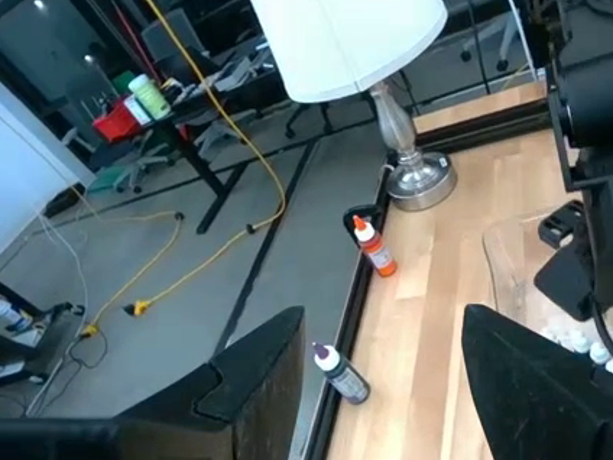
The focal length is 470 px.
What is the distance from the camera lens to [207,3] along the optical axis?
381.3 cm

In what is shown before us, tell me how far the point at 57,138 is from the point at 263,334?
609.1 centimetres

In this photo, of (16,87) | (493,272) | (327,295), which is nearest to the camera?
(493,272)

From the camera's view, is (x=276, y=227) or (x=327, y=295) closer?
(x=327, y=295)

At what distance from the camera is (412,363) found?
0.605 m

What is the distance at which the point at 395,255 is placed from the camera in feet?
2.542

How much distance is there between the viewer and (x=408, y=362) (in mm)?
611

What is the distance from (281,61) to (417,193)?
0.321 m

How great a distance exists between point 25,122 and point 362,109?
3.736 meters

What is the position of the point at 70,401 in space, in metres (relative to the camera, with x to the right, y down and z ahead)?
(-1.316, 0.961, 2.700)

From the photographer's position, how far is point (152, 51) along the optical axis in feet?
11.811

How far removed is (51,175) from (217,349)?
156.04 inches

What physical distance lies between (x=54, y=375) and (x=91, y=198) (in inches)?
110.74

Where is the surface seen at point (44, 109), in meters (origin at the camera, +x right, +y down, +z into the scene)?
(-2.811, -1.298, 5.314)

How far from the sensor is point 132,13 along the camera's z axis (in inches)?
152.34

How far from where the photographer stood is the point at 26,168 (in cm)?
514.3

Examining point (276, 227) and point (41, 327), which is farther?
point (41, 327)

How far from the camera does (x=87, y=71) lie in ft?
15.822

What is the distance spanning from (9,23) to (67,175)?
5.088 ft

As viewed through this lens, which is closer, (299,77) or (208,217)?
(299,77)

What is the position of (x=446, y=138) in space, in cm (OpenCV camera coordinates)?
(28.1, -18.4, 92.2)

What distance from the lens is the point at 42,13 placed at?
4563mm

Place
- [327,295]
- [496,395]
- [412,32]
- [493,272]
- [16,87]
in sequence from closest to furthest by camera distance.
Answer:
[496,395]
[412,32]
[493,272]
[327,295]
[16,87]
